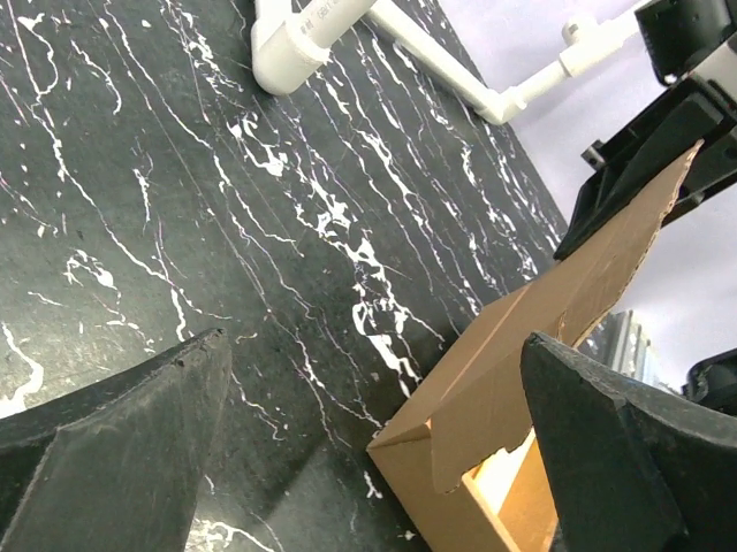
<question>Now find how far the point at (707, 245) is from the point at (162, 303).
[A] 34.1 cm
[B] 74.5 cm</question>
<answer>B</answer>
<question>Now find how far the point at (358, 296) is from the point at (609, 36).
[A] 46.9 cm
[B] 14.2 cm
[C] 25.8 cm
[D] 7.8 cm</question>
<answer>A</answer>
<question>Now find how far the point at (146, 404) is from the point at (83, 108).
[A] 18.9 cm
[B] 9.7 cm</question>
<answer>A</answer>
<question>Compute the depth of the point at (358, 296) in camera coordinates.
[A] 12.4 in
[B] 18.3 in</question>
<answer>A</answer>
